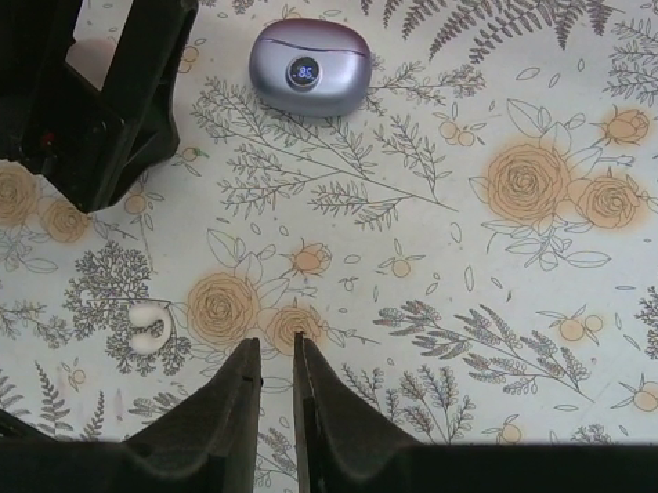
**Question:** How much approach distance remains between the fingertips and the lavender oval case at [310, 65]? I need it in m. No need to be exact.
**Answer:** 0.17 meters

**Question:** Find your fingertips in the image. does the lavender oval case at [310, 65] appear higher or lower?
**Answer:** higher

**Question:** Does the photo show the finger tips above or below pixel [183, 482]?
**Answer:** above

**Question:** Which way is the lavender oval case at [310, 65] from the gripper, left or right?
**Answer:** right

